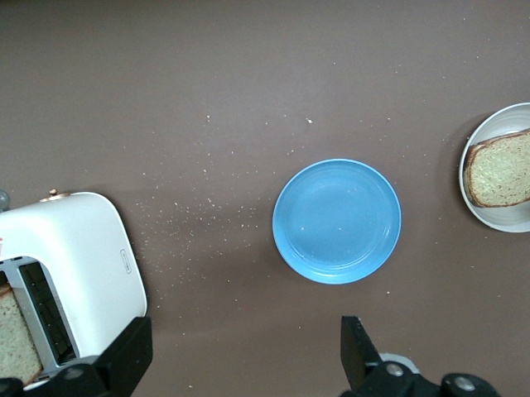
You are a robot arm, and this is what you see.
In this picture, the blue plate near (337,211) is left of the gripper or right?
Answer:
right
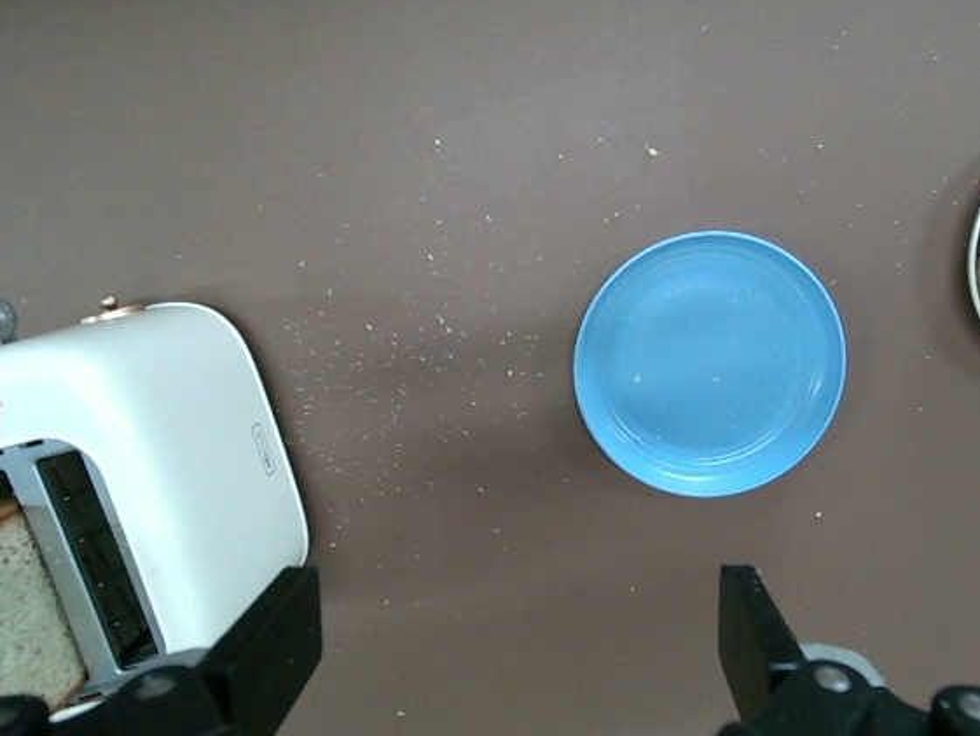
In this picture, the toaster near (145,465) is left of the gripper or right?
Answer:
left
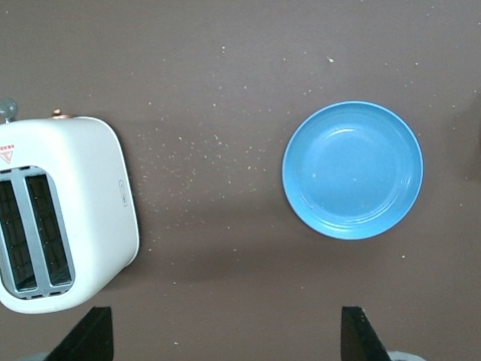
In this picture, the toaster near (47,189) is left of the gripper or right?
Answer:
left
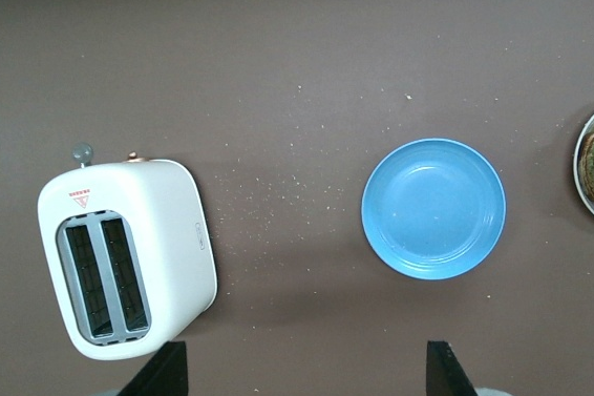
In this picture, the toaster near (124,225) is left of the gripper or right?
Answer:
left
